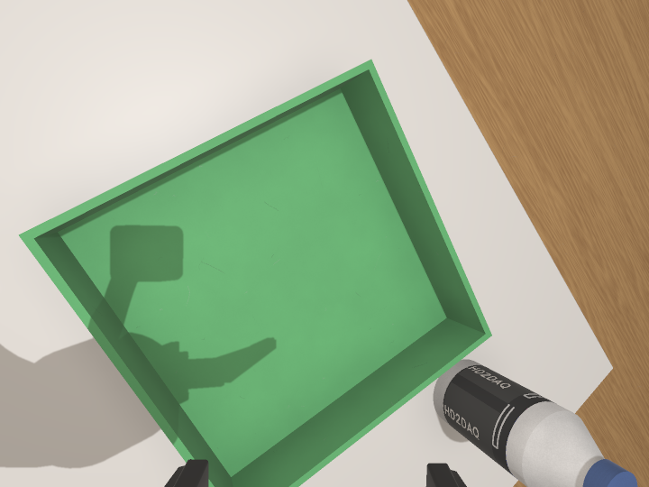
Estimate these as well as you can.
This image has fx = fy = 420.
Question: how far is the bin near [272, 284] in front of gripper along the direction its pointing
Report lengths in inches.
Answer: 7.9 inches

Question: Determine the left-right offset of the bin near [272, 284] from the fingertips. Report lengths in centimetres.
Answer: Left 3.6 centimetres

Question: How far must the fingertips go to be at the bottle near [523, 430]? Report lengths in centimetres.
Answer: 23.2 centimetres

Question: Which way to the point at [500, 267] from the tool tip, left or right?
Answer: Right

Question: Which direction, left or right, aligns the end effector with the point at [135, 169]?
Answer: Left

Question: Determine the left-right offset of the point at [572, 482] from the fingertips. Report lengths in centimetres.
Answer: Right 16.0 centimetres

